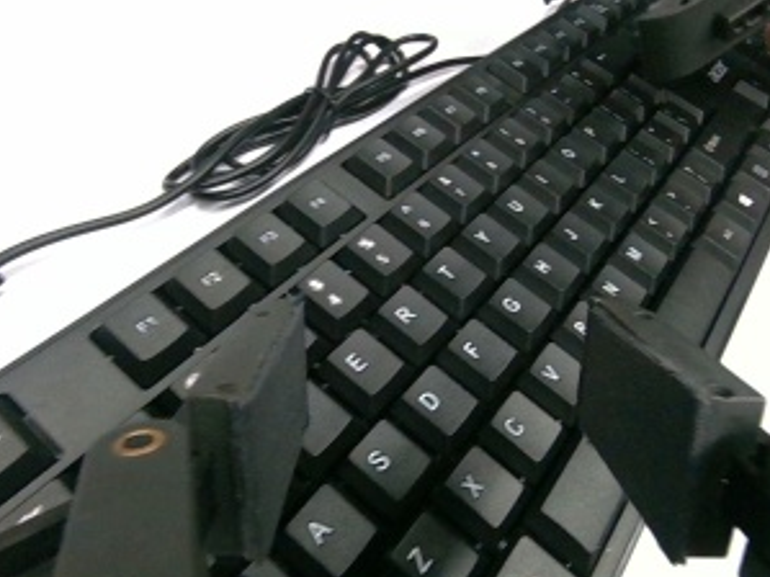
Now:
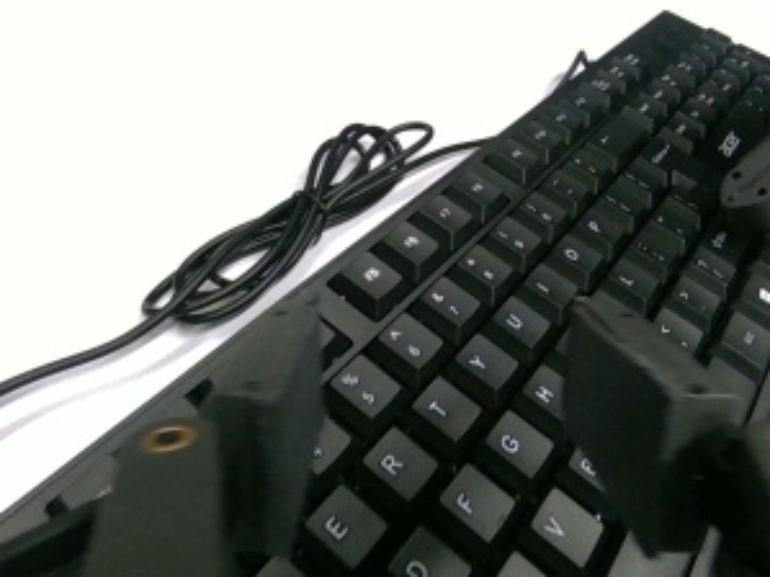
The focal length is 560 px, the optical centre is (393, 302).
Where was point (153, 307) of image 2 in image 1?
[173, 183]
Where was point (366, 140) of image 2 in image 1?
[372, 48]
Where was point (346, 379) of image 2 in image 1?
[360, 242]
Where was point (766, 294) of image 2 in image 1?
[744, 199]
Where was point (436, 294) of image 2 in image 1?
[442, 177]
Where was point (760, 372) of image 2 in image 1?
[737, 263]
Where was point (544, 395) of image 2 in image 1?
[541, 266]
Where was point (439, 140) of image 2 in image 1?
[440, 53]
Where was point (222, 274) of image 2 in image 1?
[236, 158]
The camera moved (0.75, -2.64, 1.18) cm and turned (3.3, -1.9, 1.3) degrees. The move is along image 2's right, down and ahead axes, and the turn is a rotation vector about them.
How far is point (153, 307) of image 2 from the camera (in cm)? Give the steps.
In image 1: (173, 183)
Lens distortion: small
With the camera's turn undone = (173, 183) rotated by (-3.3, 1.9, -1.3) degrees = (194, 222)
Shift in y = 222 - 307 = -85 px
Pixels from centre = 222 - 302 = -80 px
Depth = (focal length * move down - pixels from centre * move ahead) / shift = (560 * (-2.64) - (-80) * 1.18) / (-85) = (-1478.4 - (-94.4)) / (-85) = -1384 / (-85) = 16.3 cm
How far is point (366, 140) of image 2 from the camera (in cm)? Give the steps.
In image 1: (372, 48)
Lens distortion: small
With the camera's turn undone = (372, 48) rotated by (-3.3, 1.9, -1.3) degrees = (386, 86)
Shift in y = 86 - 140 = -54 px
Pixels from centre = 86 - 302 = -216 px
Depth = (focal length * move down - pixels from centre * move ahead) / shift = (560 * (-2.64) - (-216) * 1.18) / (-54) = (-1478.4 - (-254.88)) / (-54) = -1223.52 / (-54) = 22.7 cm
